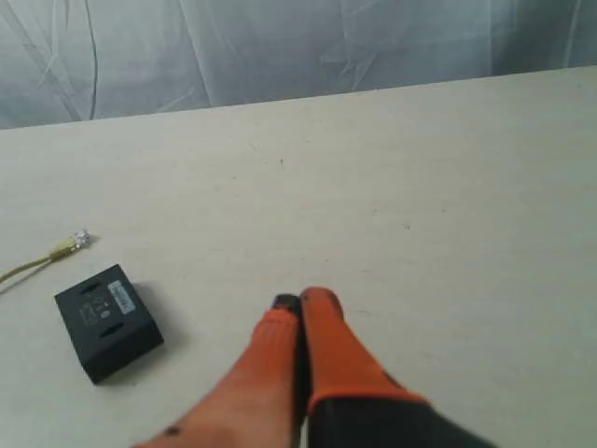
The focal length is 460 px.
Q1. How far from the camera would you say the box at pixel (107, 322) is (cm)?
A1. 33.0 cm

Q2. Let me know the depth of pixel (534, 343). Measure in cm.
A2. 30.2 cm

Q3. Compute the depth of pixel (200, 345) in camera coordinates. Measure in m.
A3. 0.334 m

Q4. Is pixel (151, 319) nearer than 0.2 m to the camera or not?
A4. No

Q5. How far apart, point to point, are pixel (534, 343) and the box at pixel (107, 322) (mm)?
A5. 291 mm

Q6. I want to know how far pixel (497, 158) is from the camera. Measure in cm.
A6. 48.3 cm

